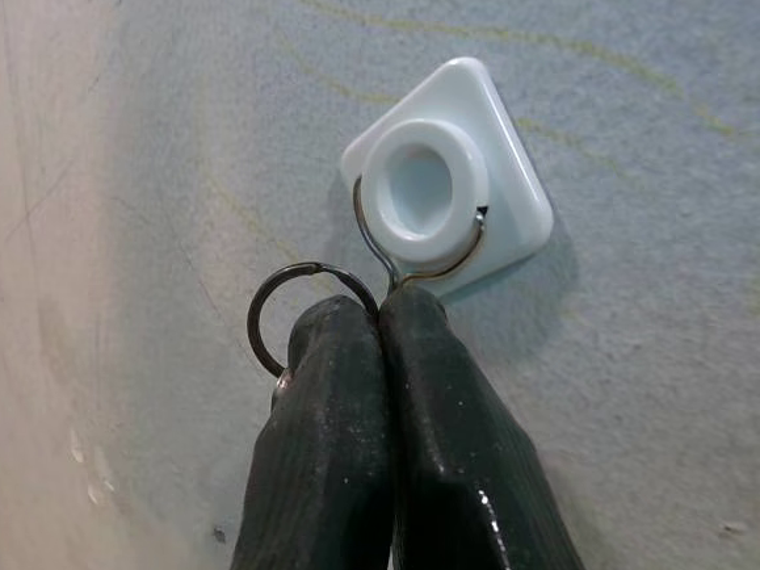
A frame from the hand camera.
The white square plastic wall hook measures 3.4 centimeters across.
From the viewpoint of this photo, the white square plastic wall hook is 10.3 centimeters away.
